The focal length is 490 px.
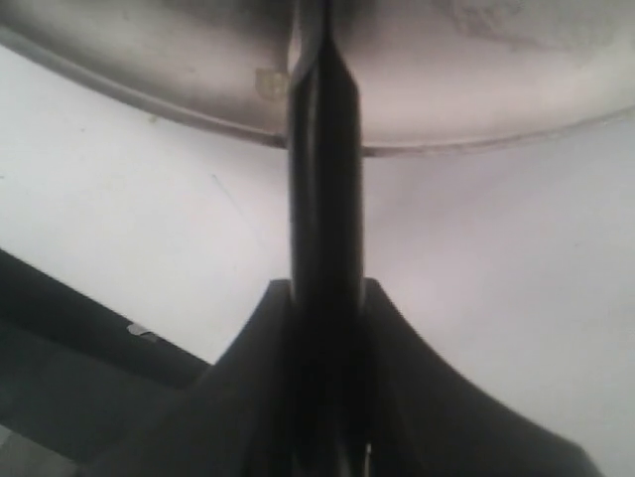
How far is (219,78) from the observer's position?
0.406 ft

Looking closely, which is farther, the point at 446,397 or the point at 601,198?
the point at 601,198

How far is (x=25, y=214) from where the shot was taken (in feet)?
0.504

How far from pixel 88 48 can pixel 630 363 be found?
214mm

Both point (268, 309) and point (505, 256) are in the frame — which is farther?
point (505, 256)

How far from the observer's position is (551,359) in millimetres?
191

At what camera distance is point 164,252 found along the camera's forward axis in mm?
162

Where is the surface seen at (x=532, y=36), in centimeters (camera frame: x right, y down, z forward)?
(5.1, -4.3, 11.7)

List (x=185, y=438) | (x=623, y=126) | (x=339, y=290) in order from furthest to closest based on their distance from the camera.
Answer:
(x=623, y=126)
(x=339, y=290)
(x=185, y=438)

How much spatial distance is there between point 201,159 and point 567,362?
0.515 feet

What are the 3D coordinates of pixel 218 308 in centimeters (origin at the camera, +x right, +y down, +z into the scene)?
(-3.5, 3.3, 17.7)

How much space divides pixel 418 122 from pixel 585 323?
10.7 centimetres

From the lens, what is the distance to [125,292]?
0.172m

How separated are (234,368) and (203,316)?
0.332 feet

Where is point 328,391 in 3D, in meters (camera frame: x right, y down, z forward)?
(0.003, 0.035, 0.100)

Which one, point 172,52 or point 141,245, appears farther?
point 141,245

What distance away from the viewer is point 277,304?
107 mm

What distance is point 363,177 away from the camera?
0.479 ft

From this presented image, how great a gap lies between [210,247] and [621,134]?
0.126 meters

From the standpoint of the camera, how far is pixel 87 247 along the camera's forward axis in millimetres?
161

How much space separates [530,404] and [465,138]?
133 millimetres

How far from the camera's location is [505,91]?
0.125 metres

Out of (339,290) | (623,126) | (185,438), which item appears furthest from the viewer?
(623,126)
